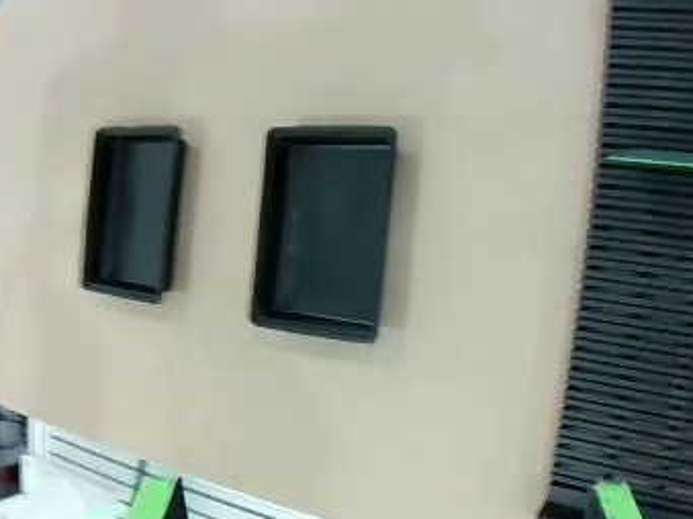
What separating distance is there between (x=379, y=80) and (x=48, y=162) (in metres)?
0.493

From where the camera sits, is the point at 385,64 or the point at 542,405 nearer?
the point at 542,405

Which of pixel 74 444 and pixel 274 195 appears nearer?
pixel 274 195

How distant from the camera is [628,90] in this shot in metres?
0.524

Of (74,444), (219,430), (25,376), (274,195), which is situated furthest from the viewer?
(74,444)

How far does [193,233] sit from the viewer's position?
0.773 m

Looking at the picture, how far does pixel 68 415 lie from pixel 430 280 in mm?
531

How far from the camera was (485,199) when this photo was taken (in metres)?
0.607

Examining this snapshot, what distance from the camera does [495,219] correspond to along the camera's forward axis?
603mm

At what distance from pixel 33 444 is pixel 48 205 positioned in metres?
0.471

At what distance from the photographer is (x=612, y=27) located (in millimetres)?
530

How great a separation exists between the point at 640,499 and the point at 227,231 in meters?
0.472

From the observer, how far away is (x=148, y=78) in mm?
816

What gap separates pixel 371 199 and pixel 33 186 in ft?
1.705

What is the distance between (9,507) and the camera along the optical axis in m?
0.971

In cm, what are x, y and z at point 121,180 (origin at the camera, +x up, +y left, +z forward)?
(9.4, 26.4, 83.1)

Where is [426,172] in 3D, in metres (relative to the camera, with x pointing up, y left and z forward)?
(0.076, -0.069, 0.635)

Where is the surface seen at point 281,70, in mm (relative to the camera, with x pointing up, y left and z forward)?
(190, 66, 718)

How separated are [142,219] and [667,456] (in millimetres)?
599

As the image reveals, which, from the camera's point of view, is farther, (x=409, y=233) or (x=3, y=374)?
(x=3, y=374)

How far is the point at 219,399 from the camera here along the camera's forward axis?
2.469 feet

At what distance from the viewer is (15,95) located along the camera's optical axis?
96.1cm

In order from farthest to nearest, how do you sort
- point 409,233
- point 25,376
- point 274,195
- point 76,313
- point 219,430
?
point 25,376 > point 76,313 > point 219,430 > point 274,195 > point 409,233
